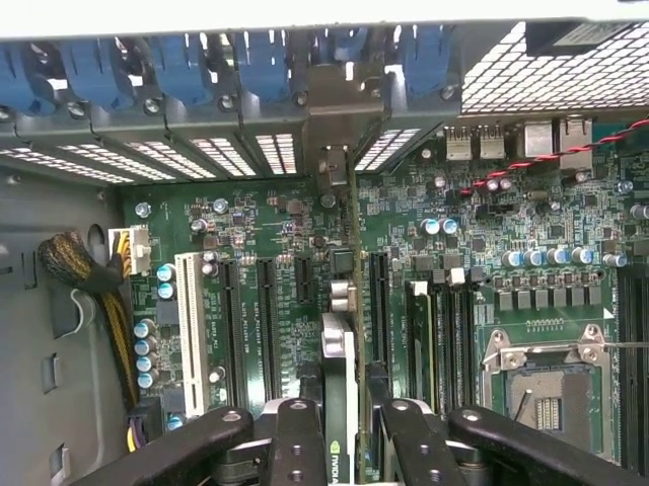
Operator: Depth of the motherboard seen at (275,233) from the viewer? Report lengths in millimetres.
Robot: It's roughly 219 millimeters from the lens.
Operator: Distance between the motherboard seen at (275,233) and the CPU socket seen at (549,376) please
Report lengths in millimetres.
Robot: roughly 176 millimeters
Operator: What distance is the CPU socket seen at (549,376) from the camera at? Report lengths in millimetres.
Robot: The camera is 227 millimeters from the CPU socket seen at (549,376).
